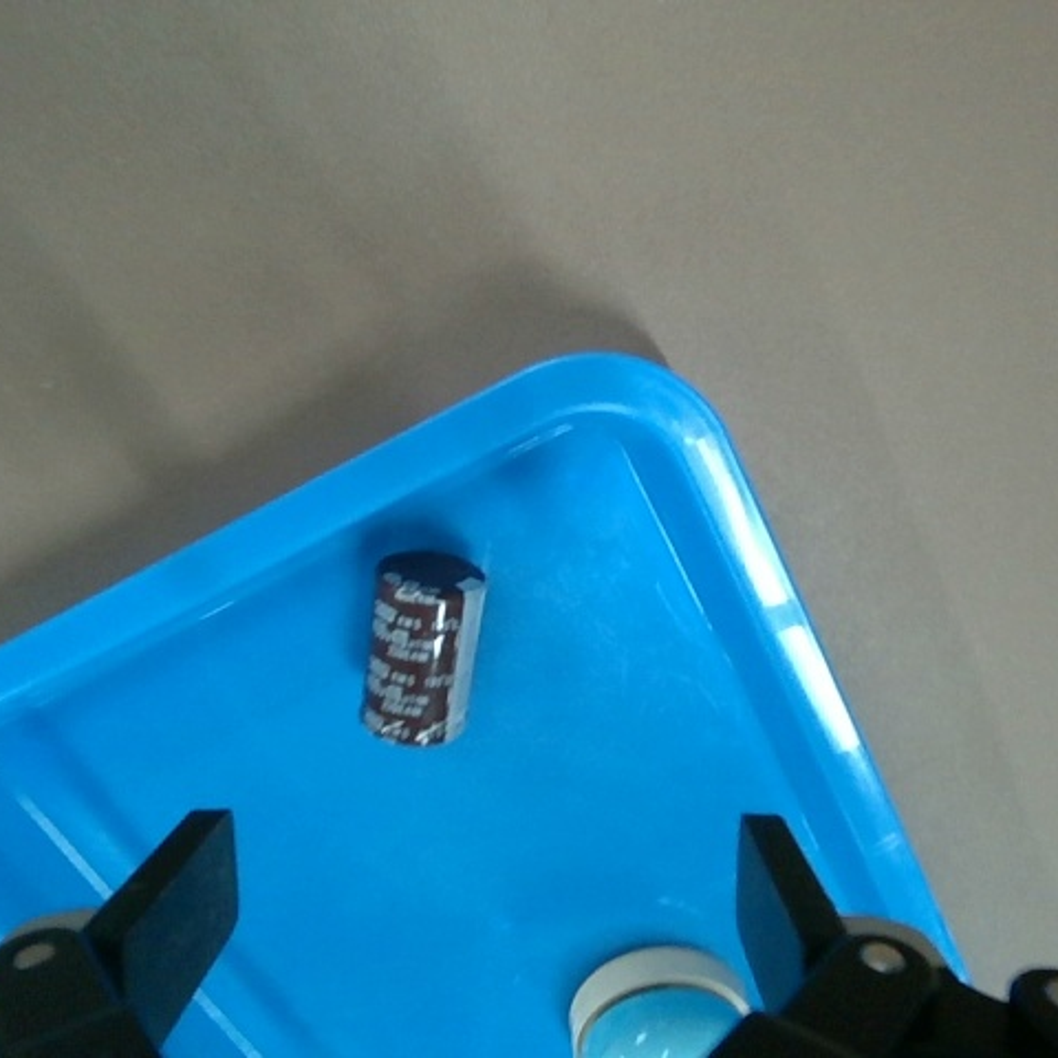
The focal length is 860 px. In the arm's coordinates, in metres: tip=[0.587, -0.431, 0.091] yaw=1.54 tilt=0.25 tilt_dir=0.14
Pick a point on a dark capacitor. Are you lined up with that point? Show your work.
Dark capacitor: pixel (419, 644)
Going straight down, the gripper lands at: (490, 647)
Offset right in the image ≈ -0.017 m
Offset up in the image ≈ 0.015 m
Image right, in the arm's axes = (cos(yaw), sin(yaw)) = (cos(1.54), sin(1.54)) = (0.031, 1.000)
Image up, in the arm's axes = (-sin(yaw), cos(yaw)) = (-1.000, 0.031)
Move = offset right × image right + offset up × image up = -0.017 × (0.031, 1.000) + 0.015 × (-1.000, 0.031) = (-0.016, -0.017) m
Goal = tip + move = (0.587, -0.431) + (-0.016, -0.017) = (0.571, -0.448) m
Distance to move = √((-0.016)² + (-0.017)²) = 0.023 m
Lined up (within 0.02 m)? 0.023 ≥ 0.02, so no
